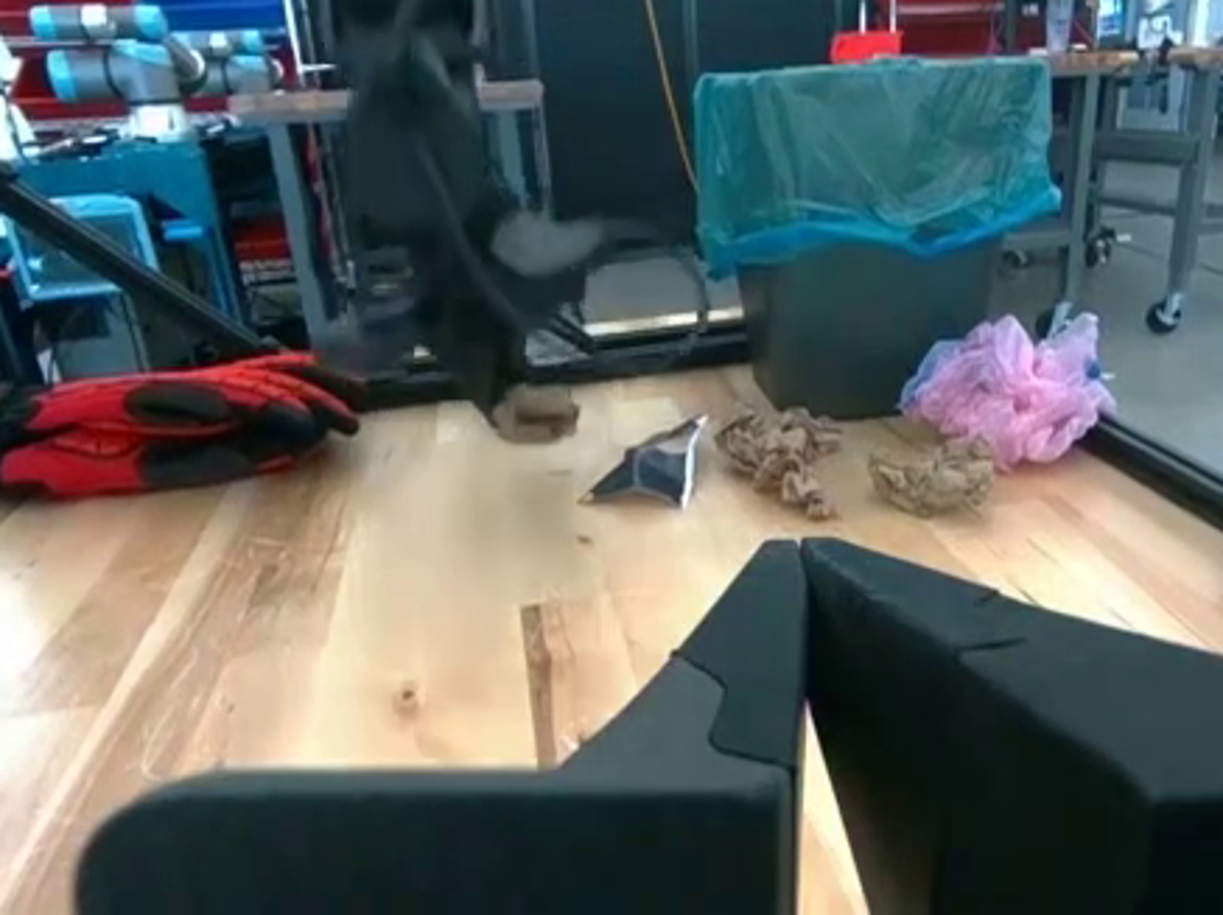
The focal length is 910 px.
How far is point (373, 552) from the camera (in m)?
0.502
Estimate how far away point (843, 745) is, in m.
0.075
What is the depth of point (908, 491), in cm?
52.2
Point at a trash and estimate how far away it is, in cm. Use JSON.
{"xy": [1006, 393], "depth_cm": 56.0}
